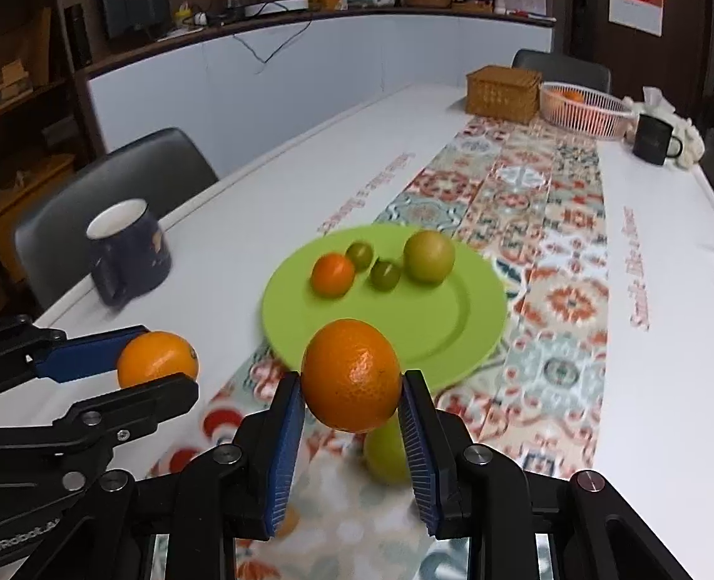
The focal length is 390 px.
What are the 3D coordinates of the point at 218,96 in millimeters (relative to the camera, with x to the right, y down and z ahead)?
(-439, -609, 1055)

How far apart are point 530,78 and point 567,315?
73.0 cm

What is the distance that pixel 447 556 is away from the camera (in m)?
0.191

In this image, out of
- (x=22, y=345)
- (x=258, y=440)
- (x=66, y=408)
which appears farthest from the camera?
(x=66, y=408)

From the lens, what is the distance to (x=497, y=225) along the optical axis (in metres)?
0.449

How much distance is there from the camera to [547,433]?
247 millimetres

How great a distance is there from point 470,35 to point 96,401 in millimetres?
2001

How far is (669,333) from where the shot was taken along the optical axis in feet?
0.978

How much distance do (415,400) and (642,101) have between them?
2454mm

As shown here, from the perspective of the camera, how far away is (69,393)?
0.942ft

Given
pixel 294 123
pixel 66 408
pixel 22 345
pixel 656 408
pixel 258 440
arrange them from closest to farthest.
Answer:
pixel 258 440 < pixel 22 345 < pixel 656 408 < pixel 66 408 < pixel 294 123

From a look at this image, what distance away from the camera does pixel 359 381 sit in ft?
0.327

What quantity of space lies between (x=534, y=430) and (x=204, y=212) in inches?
19.43

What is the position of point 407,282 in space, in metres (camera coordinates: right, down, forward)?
(0.048, -0.007, 0.372)

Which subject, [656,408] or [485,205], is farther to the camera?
[485,205]

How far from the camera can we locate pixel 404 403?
4.07 inches

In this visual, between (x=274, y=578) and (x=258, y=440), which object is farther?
(x=274, y=578)

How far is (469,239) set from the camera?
0.431 metres

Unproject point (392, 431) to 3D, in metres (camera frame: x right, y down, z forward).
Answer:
(0.021, 0.084, 0.217)

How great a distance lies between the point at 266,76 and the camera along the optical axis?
3.879 ft

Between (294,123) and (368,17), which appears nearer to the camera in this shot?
(294,123)

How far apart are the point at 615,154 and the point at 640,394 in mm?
618

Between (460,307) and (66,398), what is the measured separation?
38.6 centimetres
